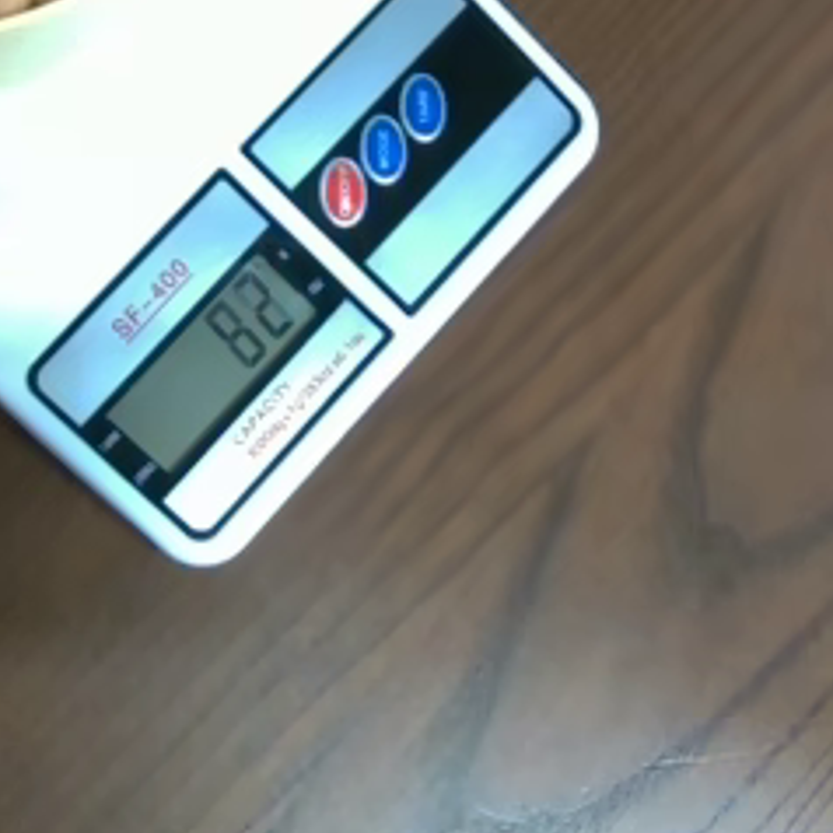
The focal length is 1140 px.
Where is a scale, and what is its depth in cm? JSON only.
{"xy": [180, 232], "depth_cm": 26.0}
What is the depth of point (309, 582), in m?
0.277
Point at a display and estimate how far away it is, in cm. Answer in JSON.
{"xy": [225, 351], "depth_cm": 26.2}
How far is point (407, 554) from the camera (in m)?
0.279
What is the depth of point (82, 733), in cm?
26.9
